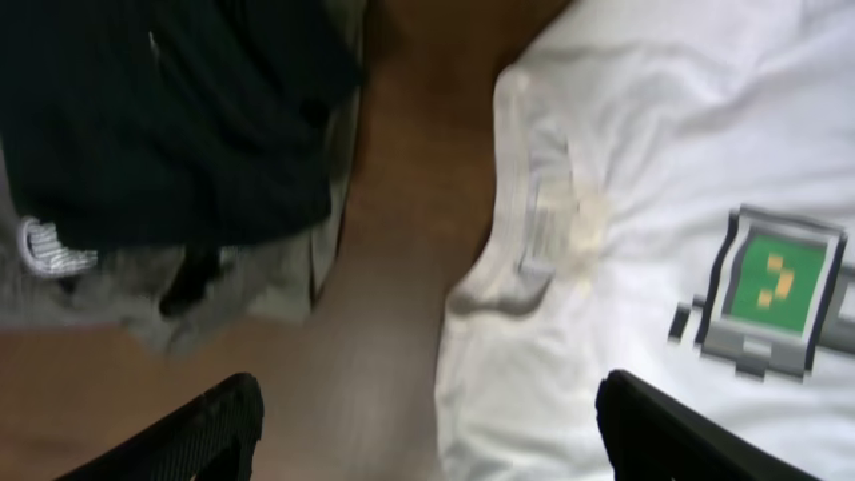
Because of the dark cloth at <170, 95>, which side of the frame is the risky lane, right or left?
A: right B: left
B

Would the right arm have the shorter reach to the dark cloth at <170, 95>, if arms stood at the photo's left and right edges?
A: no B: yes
A

